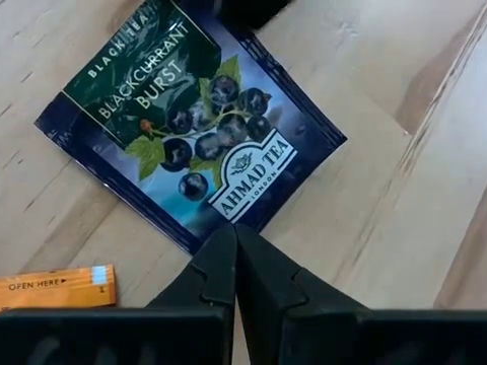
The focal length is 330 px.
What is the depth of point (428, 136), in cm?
11.4
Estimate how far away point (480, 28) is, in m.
0.122
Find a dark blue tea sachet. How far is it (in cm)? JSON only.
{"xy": [184, 118], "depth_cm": 9.4}
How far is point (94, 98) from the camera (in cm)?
8.8
